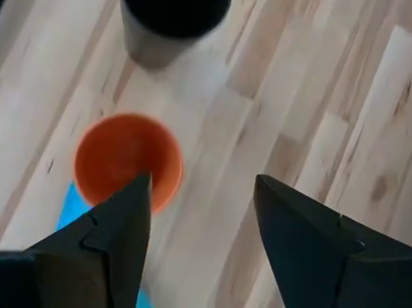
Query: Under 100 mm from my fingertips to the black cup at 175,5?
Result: no
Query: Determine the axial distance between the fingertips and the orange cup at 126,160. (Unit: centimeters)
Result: It's 19.0 cm.
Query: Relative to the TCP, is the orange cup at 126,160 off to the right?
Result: no
